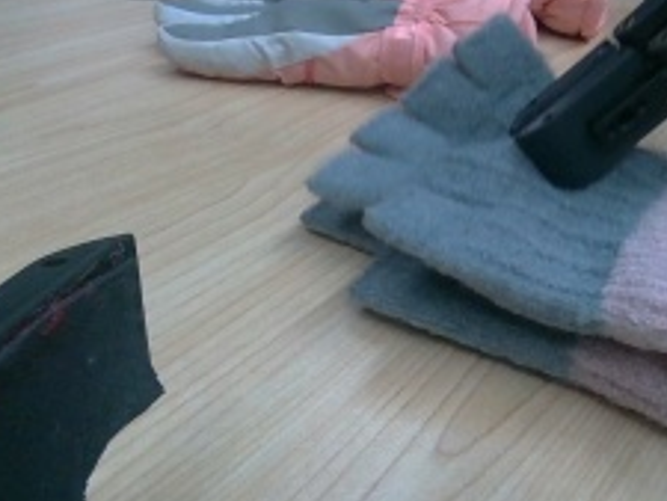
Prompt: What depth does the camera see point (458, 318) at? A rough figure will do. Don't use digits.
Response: eighteen centimetres

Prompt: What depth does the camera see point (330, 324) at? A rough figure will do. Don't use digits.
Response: nineteen centimetres

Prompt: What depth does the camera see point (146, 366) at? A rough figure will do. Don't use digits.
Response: nine centimetres

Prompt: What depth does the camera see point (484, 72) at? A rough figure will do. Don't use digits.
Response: nineteen centimetres

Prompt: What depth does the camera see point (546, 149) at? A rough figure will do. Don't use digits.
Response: eighteen centimetres

